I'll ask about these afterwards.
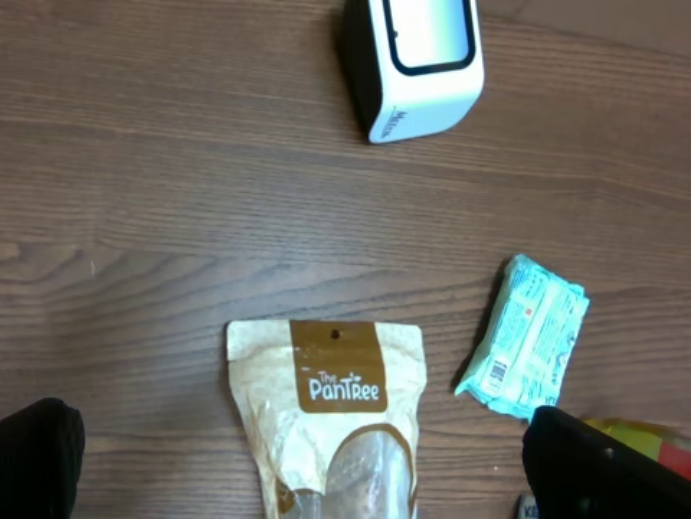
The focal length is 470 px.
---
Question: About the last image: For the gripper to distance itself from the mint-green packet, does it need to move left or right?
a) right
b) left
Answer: b) left

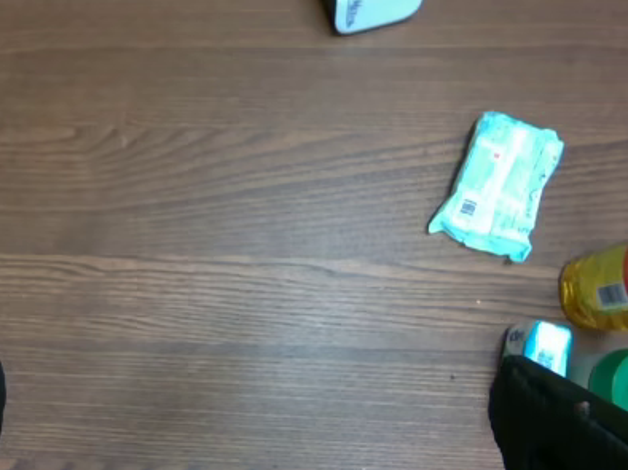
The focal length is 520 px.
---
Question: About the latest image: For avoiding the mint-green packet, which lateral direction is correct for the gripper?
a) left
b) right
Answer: a) left

